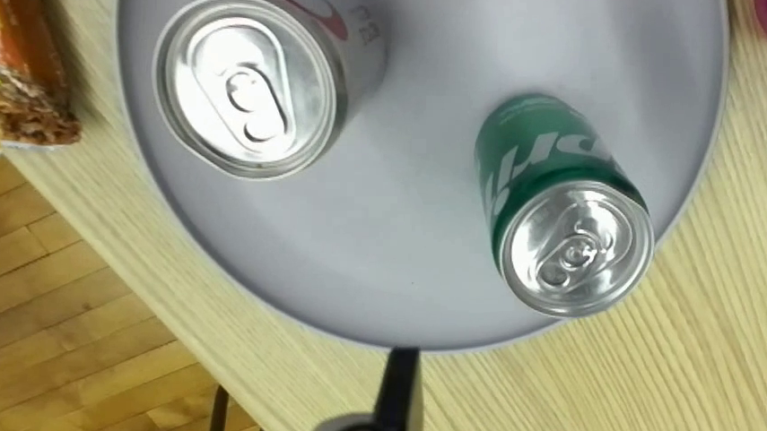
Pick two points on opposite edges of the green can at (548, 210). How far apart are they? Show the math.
True size ≈ 5.2 cm
Opposite edges: (492, 251), (615, 163)
Size in pixels = √((615 - 492)² + (251 - 163)²) = 151 px
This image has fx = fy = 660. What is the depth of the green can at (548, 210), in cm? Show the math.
Depth = focal length · true size / size in pixels = 660 · 5.2 / 151 = 22.7 cm
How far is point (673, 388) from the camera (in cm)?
39.1
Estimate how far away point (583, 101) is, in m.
0.303
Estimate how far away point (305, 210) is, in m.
0.327
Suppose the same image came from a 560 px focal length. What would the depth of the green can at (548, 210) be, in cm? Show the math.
Depth = focal length · true size / size in pixels = 560 · 5.2 / 151 = 19.3 cm
